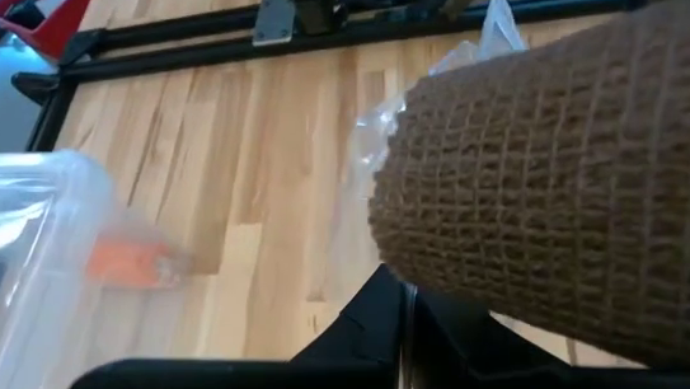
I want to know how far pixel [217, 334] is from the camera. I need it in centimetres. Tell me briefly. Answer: Pixel [217, 334] has a depth from the camera of 37.1 cm.
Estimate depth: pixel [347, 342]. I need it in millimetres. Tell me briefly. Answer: The z-distance from the camera to pixel [347, 342] is 63 mm.
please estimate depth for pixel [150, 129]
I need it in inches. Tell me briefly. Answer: Pixel [150, 129] is at a depth of 20.1 in.
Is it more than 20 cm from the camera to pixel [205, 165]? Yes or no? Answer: yes
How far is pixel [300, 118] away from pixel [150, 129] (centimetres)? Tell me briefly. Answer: Measured in 3D, the distance from pixel [300, 118] to pixel [150, 129] is 19.6 cm.
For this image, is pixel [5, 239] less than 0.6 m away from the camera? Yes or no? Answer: yes
